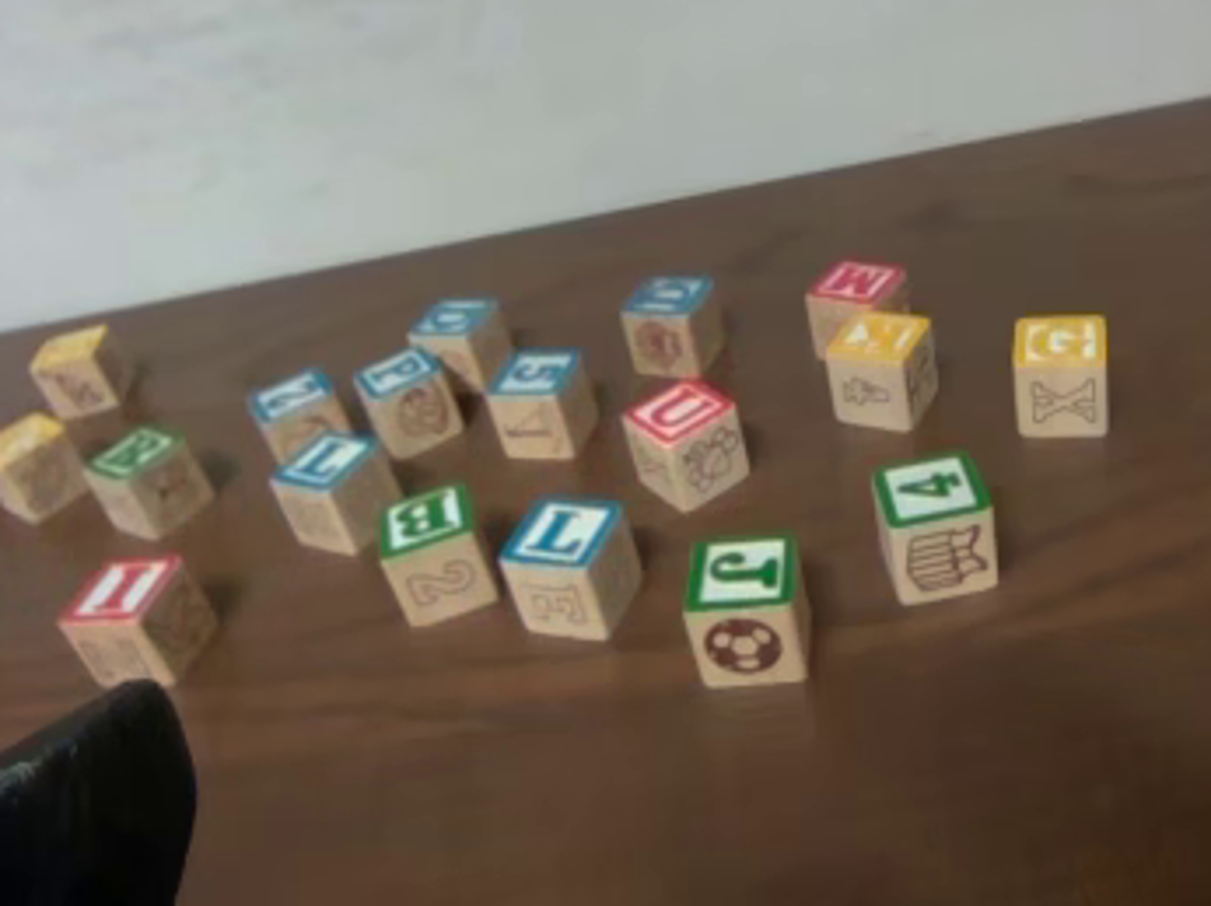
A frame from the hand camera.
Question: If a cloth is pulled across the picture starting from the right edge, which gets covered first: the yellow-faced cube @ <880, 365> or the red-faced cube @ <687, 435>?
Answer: the yellow-faced cube

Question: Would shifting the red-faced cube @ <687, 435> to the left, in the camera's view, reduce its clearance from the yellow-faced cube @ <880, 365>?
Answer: no

